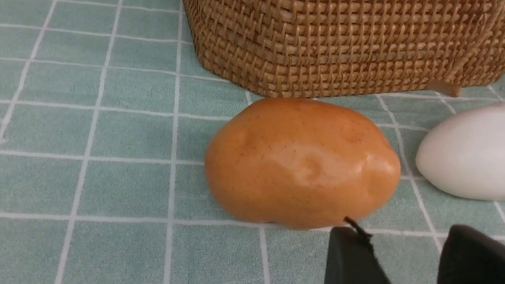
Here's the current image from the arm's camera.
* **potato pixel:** x=300, y=162
